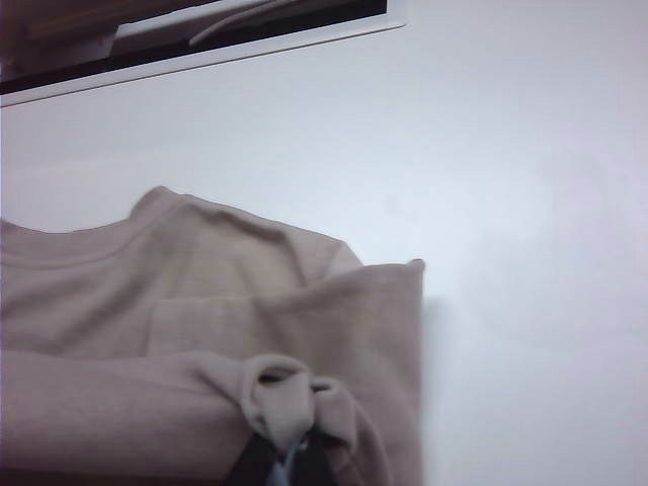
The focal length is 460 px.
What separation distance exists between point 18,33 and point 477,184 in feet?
1.598

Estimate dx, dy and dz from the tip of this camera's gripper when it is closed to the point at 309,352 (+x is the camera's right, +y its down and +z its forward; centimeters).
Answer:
(0.1, 0.6, 8.4)

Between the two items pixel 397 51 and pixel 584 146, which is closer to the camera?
pixel 584 146

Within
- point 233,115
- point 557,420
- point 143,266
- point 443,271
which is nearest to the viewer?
point 557,420

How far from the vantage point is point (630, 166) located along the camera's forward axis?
0.222m

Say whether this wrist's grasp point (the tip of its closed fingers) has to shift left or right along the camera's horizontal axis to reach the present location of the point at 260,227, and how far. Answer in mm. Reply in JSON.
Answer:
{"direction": "left", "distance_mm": 31}

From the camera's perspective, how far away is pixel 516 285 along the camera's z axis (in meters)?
0.218

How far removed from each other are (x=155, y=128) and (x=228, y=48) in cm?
8.2

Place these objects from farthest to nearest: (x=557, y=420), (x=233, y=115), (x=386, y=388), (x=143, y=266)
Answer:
1. (x=233, y=115)
2. (x=143, y=266)
3. (x=557, y=420)
4. (x=386, y=388)

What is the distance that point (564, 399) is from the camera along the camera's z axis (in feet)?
0.637

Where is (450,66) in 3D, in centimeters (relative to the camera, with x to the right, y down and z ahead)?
(7.2, -10.6, 27.9)

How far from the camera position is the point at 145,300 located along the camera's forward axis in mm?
270

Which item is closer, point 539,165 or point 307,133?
point 539,165

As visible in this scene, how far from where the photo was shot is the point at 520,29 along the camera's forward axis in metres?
0.273

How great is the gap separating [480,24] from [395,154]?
3.96 inches

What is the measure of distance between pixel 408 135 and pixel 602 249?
11.8 cm

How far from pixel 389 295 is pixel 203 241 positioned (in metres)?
0.144

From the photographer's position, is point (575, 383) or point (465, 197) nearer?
point (575, 383)

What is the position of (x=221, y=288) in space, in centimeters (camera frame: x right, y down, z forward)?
(-6.2, 2.6, 26.2)

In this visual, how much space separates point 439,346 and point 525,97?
14.5 cm

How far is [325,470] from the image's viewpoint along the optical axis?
0.080 meters

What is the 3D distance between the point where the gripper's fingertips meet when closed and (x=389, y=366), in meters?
0.074

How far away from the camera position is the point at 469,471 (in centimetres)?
19.5

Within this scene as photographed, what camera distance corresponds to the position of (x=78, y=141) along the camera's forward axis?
0.366 m

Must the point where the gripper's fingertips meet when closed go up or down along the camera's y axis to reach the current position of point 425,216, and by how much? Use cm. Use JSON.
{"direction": "up", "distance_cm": 5.1}

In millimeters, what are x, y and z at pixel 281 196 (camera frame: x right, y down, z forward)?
(-29, -27, 280)

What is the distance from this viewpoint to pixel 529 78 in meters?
0.259
